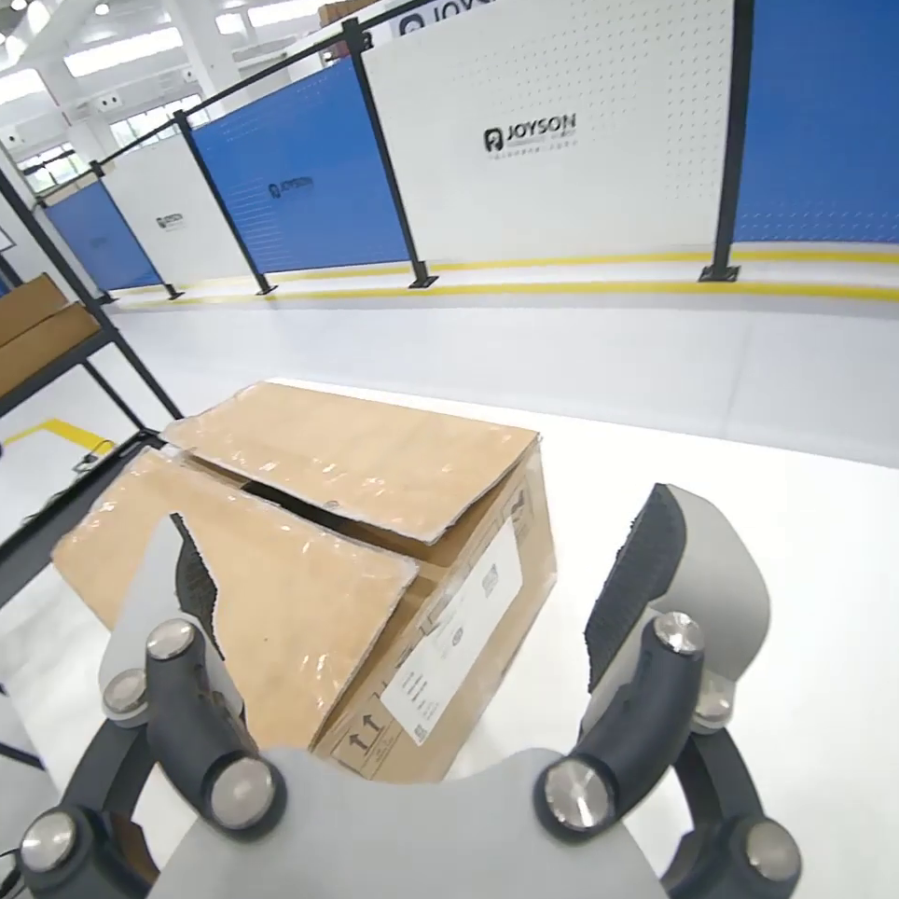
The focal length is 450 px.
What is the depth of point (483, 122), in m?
1.888
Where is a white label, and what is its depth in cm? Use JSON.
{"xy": [423, 687], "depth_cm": 25.0}
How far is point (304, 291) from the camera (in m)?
3.145
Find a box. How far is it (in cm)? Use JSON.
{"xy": [324, 609], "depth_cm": 23.1}
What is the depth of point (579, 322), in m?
1.897
